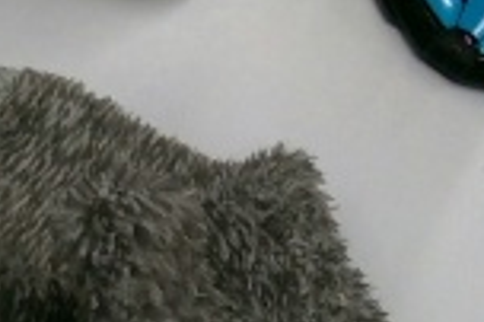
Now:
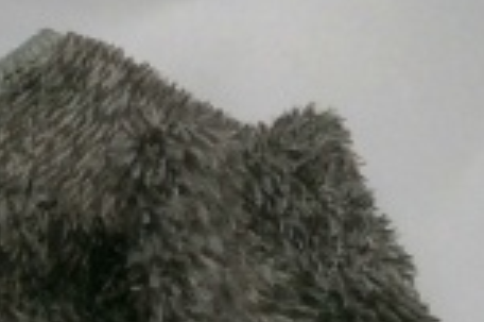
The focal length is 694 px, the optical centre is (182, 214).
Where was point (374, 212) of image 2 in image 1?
[347, 264]
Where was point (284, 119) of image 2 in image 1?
[251, 163]
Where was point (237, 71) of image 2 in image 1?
[206, 99]
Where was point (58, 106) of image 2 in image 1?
[14, 151]
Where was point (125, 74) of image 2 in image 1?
[86, 111]
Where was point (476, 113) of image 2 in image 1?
[456, 133]
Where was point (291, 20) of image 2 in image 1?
[262, 41]
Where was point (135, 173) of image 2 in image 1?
[82, 251]
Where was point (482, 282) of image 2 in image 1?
[466, 315]
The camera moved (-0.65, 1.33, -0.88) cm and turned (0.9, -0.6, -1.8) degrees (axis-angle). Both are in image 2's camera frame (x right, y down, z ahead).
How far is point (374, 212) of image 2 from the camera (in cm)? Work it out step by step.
In image 1: (347, 264)
Lens distortion: small
Without the rotation = (347, 264) rotated by (-0.9, 0.6, 1.8) degrees = (353, 280)
Shift in y = 280 - 212 = 68 px
Pixels from centre = 280 - 214 = 66 px
Depth = (focal length · move down - pixels from centre · move ahead) / shift = (694 · 1.33 - 66 · (-0.88)) / 68 = (923.02 - (-58.08)) / 68 = 981.1 / 68 = 14.4 cm
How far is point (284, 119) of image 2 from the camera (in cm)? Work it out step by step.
In image 1: (251, 163)
Lens distortion: small
Without the rotation = (251, 163) rotated by (-0.9, 0.6, 1.8) degrees = (260, 176)
Shift in y = 176 - 119 = 57 px
Pixels from centre = 176 - 214 = -38 px
Depth = (focal length · move down - pixels from centre · move ahead) / shift = (694 · 1.33 - (-38) · (-0.88)) / 57 = (923.02 - 33.44) / 57 = 889.58 / 57 = 15.6 cm
